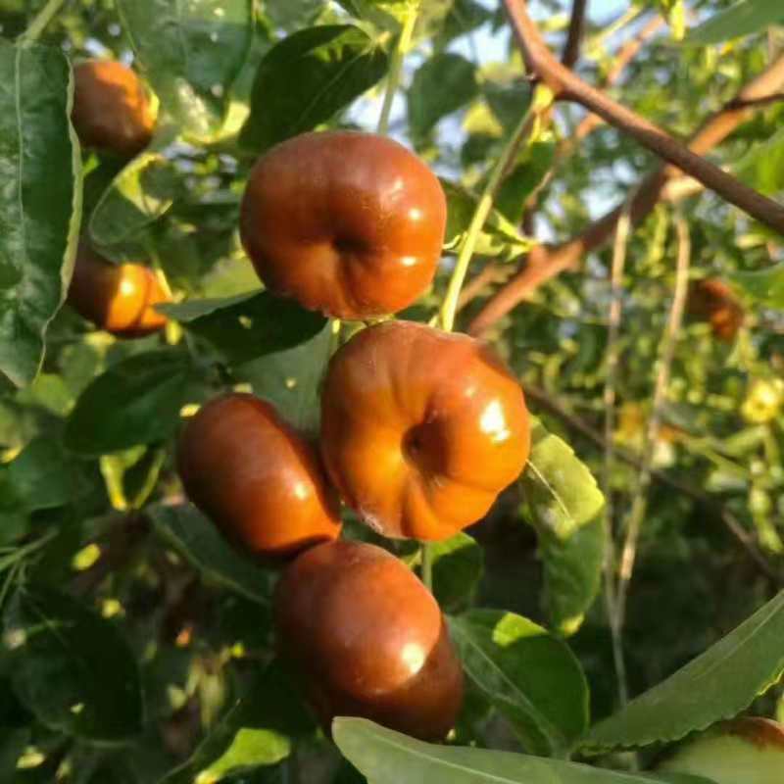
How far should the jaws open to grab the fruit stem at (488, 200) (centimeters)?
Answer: 0.2 cm.
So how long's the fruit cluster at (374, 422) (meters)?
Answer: 0.086 m.
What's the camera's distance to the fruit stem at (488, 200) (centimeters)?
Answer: 27.7 cm.
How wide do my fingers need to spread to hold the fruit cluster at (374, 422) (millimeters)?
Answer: 50 mm.
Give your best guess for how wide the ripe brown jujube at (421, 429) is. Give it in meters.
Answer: 0.031 m.
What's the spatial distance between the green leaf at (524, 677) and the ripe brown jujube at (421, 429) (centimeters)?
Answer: 4.6 cm.
